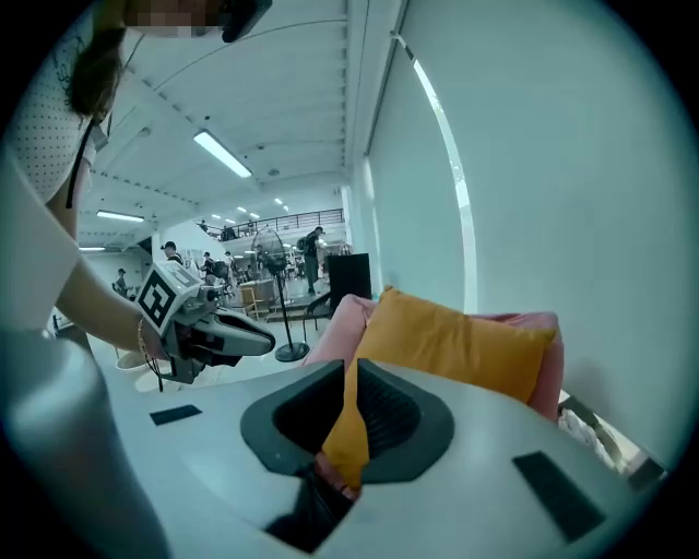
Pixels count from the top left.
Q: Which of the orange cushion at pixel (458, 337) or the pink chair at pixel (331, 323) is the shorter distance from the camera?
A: the orange cushion
